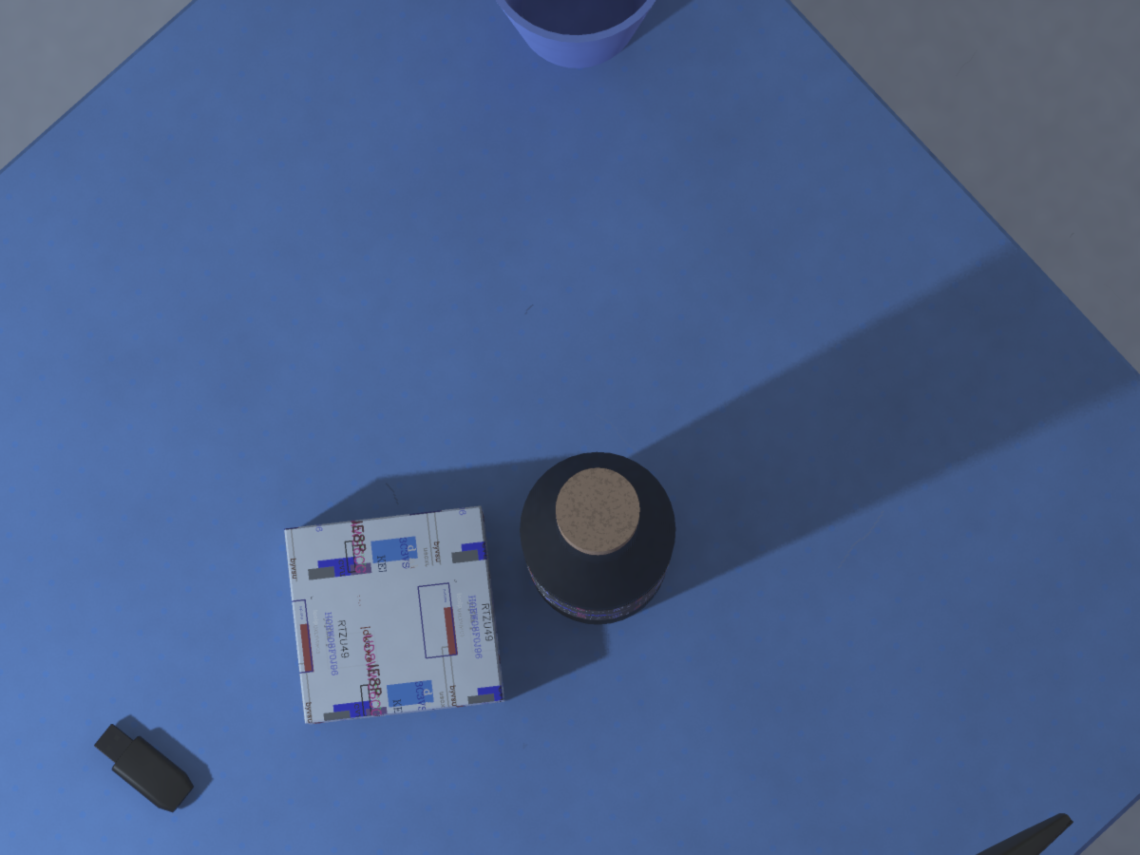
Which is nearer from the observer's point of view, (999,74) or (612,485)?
(612,485)

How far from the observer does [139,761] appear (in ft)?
4.577

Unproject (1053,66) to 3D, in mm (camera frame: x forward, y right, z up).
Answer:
(2302, 335, 251)

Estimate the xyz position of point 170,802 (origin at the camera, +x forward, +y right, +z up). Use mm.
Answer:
(1394, -168, -158)

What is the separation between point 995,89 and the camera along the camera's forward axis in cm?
230.1

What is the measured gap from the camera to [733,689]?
4.607 feet

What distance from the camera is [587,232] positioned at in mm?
1426

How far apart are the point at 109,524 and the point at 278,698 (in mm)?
104

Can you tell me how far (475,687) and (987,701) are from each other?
0.217m

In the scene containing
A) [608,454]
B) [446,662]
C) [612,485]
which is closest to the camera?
[612,485]

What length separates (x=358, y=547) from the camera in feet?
4.543

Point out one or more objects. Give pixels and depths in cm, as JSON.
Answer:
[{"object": "box", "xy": [393, 615], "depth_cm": 138.2}, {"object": "USB stick", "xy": [145, 769], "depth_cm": 139.5}]

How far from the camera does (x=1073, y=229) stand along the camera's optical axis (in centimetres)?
229.0

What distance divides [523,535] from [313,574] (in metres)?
0.147

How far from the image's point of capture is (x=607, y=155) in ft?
4.689

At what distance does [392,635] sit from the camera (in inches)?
54.36

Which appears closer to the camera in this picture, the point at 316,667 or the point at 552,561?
the point at 552,561

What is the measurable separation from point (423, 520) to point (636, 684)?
11.5 cm
